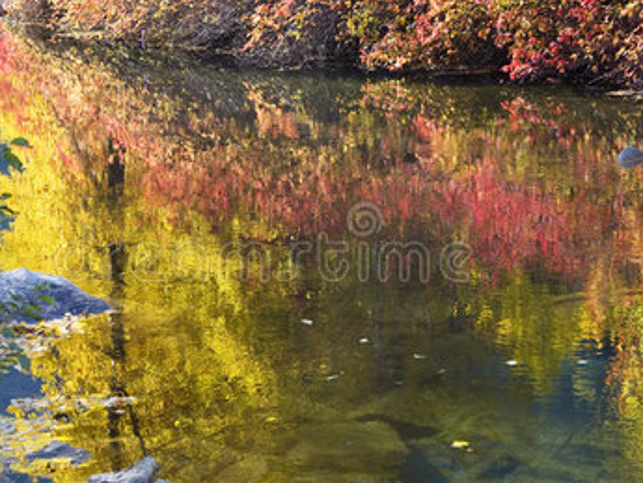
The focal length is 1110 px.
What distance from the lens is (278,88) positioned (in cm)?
1766

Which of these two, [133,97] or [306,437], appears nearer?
[306,437]

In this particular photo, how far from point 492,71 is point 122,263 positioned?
36.7 feet

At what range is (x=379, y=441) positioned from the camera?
5.47 m

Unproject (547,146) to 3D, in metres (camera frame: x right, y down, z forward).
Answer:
(2.53, -1.07, 12.66)

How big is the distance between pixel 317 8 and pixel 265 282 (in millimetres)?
11979

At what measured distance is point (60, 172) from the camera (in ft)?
39.1

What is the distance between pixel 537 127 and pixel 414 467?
9.24 meters

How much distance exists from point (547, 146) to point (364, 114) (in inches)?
122

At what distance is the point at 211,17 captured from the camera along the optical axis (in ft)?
69.2

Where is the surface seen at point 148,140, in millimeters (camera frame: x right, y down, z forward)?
(-2136, -1240, 13656)

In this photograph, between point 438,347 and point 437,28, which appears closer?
point 438,347

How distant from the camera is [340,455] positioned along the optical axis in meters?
5.32

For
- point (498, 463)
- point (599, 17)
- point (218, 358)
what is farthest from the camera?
point (599, 17)

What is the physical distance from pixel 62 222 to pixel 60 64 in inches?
459

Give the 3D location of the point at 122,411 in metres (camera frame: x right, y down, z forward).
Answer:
(-1.05, 0.89, 5.83)

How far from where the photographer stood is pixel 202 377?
6332mm

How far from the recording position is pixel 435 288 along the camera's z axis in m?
7.87

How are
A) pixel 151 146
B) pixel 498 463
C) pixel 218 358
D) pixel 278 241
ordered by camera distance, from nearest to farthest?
pixel 498 463 → pixel 218 358 → pixel 278 241 → pixel 151 146

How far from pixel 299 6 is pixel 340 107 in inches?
172

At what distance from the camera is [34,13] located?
27810 mm

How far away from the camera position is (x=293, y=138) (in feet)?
44.2

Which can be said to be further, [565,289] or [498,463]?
[565,289]
